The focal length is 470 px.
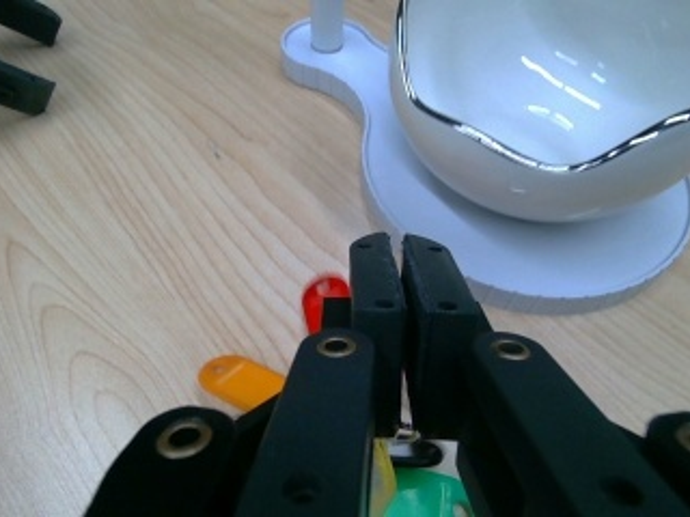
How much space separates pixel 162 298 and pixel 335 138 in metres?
0.127

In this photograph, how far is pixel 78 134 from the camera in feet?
0.882

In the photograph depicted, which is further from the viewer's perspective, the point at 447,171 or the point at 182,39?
the point at 182,39

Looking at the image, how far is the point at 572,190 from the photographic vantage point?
16.3 centimetres

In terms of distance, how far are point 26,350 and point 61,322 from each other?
0.016 m

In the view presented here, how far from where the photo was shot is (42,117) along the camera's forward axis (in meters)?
0.277

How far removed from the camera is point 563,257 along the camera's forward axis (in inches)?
8.06

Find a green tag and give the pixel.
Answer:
(440,502)

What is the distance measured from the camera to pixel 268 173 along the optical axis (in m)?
0.251

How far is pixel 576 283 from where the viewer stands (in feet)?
0.647

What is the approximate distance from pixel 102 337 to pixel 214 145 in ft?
0.393

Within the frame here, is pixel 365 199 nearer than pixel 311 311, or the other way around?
pixel 311 311

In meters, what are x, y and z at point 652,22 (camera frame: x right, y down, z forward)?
(0.137, -0.106, 0.205)

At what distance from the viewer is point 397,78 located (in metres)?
0.187

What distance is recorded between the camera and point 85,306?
20.7 centimetres

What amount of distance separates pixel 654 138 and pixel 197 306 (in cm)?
18.4

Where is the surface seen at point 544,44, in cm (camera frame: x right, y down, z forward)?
(10.4, -11.2, 24.1)

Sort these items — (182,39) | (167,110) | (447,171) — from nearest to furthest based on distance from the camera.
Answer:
1. (447,171)
2. (167,110)
3. (182,39)
